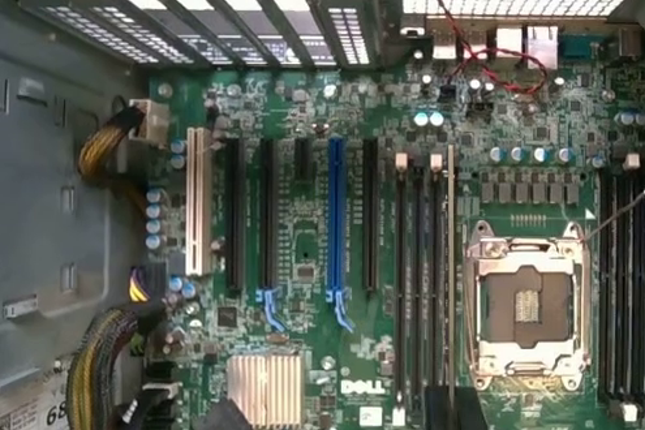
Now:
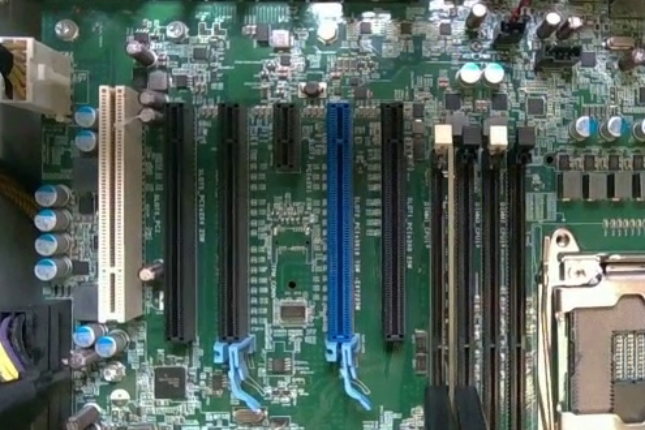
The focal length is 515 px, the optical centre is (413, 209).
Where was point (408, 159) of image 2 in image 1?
[381, 174]
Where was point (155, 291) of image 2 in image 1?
[219, 257]
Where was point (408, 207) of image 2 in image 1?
[381, 205]
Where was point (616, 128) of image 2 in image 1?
[518, 155]
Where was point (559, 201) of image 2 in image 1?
[481, 202]
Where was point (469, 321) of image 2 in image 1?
[419, 280]
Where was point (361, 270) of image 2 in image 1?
[350, 246]
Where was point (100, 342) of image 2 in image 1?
[185, 288]
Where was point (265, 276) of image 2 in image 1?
[288, 249]
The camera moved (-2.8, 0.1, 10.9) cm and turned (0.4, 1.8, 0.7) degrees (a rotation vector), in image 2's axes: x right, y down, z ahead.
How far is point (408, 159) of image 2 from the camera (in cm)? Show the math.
Match in image 1: (381, 174)
Lens distortion: small
Corrected for the turn = (381, 174) rotated by (-0.4, -1.8, -0.7) degrees = (364, 178)
Parallax in x = 364 - 408 = -44 px
Pixels from centre = 364 - 413 = -49 px
Depth = (focal length * move right - pixels from centre * move ahead) / parallax = (515 * (-2.8) - (-49) * 10.9) / (-44) = (-1442 - (-534.1)) / (-44) = -907.9 / (-44) = 20.6 cm
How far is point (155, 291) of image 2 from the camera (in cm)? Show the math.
Match in image 1: (219, 257)
Lens distortion: small
Corrected for the turn = (219, 257) rotated by (-0.4, -1.8, -0.7) degrees = (201, 264)
Parallax in x = 201 - 155 = 46 px
Pixels from centre = 201 - 413 = -212 px
Depth = (focal length * move right - pixels from centre * move ahead) / parallax = (515 * (-2.8) - (-212) * 10.9) / 46 = (-1442 - (-2310.8)) / 46 = 868.8 / 46 = 18.9 cm
